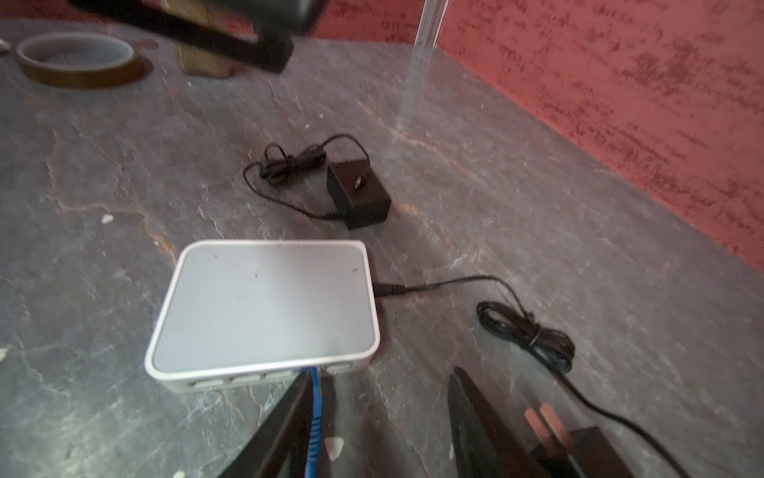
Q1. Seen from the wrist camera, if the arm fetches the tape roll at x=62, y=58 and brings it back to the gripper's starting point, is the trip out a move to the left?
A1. yes

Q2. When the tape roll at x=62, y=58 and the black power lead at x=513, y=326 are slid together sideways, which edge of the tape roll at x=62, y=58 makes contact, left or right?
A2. right

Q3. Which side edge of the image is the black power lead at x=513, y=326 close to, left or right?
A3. right

